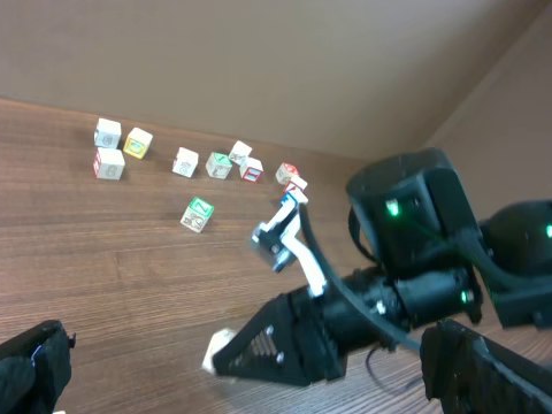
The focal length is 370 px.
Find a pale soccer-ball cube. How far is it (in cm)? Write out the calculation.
Location: (108, 165)
Edge pixels: (107, 178), (111, 148)
Size in the image = √((111 − 107)² + (178 − 148)²) = 30 px
Real size ≈ 3.9 cm
Distance = focal length × real size / size in the image = 370 × 3.9 / 30 = 48.1 cm
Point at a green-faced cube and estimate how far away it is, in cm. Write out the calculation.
Location: (198, 213)
Edge pixels: (191, 227), (204, 201)
Size in the image = √((204 − 191)² + (227 − 201)²) = 29 px
Real size ≈ 3.9 cm
Distance = focal length × real size / size in the image = 370 × 3.9 / 29 = 49.8 cm
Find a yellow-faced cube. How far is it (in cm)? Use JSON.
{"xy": [139, 138], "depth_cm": 54.3}
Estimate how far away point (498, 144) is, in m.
0.968
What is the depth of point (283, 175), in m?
0.701
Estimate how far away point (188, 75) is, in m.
0.618
